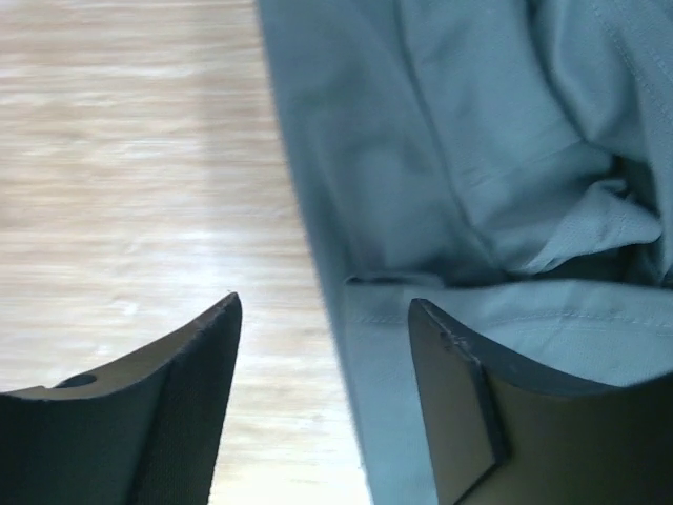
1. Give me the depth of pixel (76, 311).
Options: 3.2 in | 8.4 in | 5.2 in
8.4 in
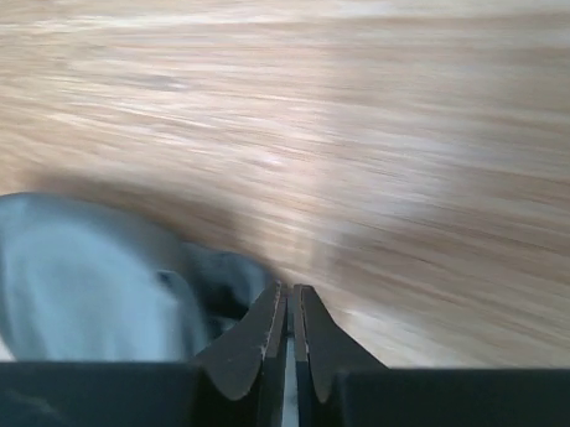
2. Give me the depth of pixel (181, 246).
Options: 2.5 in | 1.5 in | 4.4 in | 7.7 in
7.7 in
